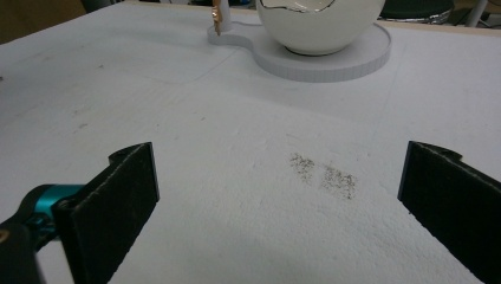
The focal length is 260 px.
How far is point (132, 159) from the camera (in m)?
0.08
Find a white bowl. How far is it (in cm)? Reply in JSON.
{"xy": [316, 26], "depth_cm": 24.6}
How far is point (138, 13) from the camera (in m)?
0.55
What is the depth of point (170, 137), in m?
0.23
